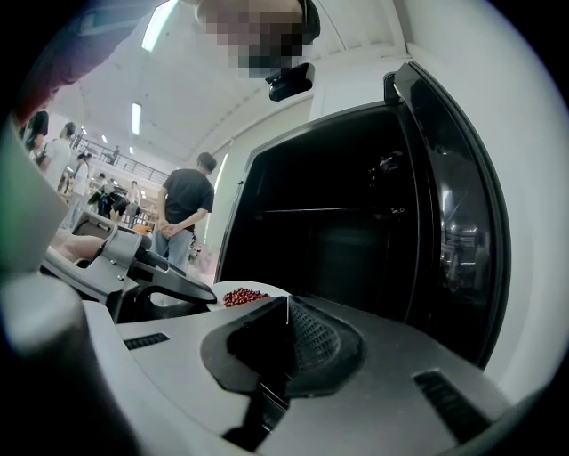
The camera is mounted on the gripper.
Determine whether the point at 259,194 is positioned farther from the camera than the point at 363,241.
No.
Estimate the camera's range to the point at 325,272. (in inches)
19.6
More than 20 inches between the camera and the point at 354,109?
No.
